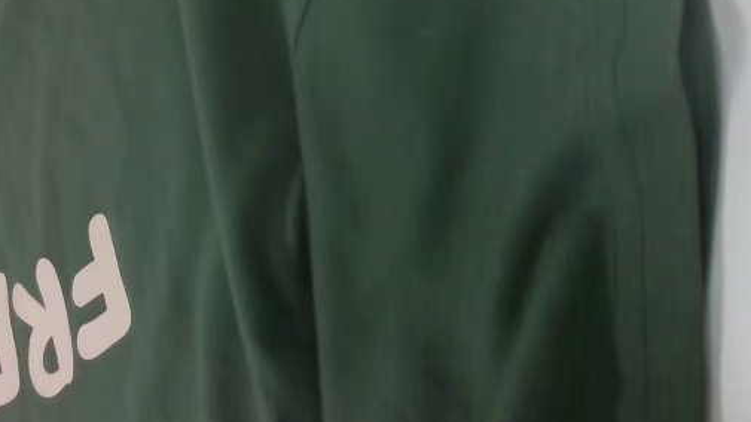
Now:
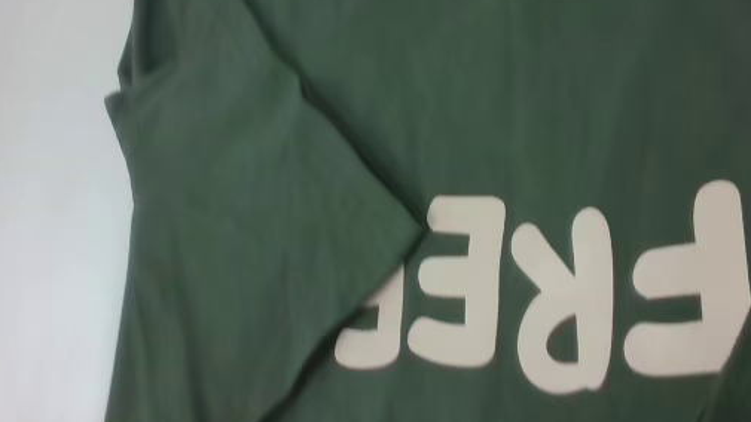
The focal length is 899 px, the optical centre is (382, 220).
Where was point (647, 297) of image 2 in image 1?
[81, 306]
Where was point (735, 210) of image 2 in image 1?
[107, 232]
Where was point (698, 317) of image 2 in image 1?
[105, 308]
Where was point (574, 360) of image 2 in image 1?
[57, 367]
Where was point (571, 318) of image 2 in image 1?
[50, 339]
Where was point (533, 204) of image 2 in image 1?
[16, 268]
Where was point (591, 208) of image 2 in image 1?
[42, 259]
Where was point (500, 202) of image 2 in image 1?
[1, 274]
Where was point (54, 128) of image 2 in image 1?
out of view
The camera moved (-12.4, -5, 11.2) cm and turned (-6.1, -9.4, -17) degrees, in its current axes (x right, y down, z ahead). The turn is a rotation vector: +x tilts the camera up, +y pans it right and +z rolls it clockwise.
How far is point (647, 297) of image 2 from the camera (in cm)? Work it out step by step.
Match in image 1: (81, 306)
Lens distortion: small
With the camera's turn undone = (81, 306) rotated by (6.1, 9.4, 17) degrees = (238, 143)
Parallax in x = 238 − 647 = -409 px
Pixels from centre = 238 − 382 = -144 px
Depth = (focal length × move right − pixels from centre × move ahead) ÷ parallax = (899 × (-12.4) − (-144) × 11.2) ÷ (-409) = (-11147.6 − (-1612.8)) ÷ (-409) = -9534.8 ÷ (-409) = 23.3 cm
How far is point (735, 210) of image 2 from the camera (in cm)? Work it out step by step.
Match in image 1: (107, 232)
Lens distortion: small
With the camera's turn undone = (107, 232) rotated by (6.1, 9.4, 17) degrees = (280, 81)
Parallax in x = 280 − 735 = -455 px
Pixels from centre = 280 − 382 = -102 px
Depth = (focal length × move right − pixels from centre × move ahead) ÷ parallax = (899 × (-12.4) − (-102) × 11.2) ÷ (-455) = (-11147.6 − (-1142.4)) ÷ (-455) = -10005.2 ÷ (-455) = 22.0 cm
